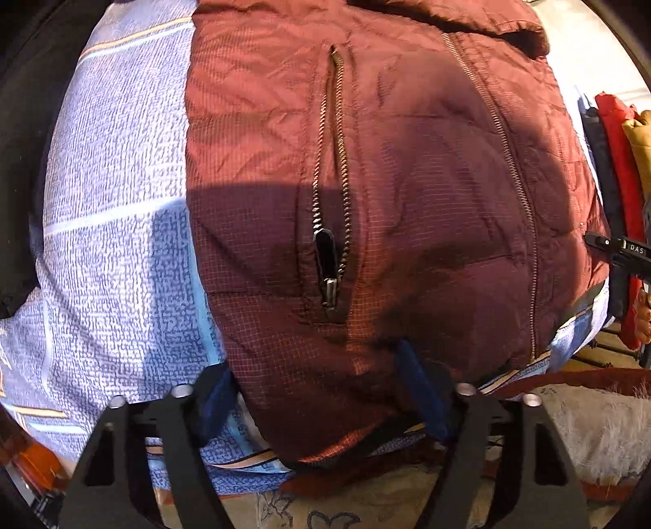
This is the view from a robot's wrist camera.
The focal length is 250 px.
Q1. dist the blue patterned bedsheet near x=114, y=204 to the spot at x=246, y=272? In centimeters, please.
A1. About 10.9 cm.

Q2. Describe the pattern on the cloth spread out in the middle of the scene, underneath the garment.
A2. It has a dense, fine white-and-blue pattern crossed by pale stripes.

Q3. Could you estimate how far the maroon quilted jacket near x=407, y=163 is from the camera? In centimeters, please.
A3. About 11.2 cm.

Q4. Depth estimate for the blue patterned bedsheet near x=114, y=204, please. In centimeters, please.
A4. About 11.2 cm.

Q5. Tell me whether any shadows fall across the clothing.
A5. Yes, dark shadows do.

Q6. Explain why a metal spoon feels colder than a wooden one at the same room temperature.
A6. Metal conducts heat away from your hand faster than wood does.

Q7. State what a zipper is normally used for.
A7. It is used to open and close things such as pockets, jackets and bags.

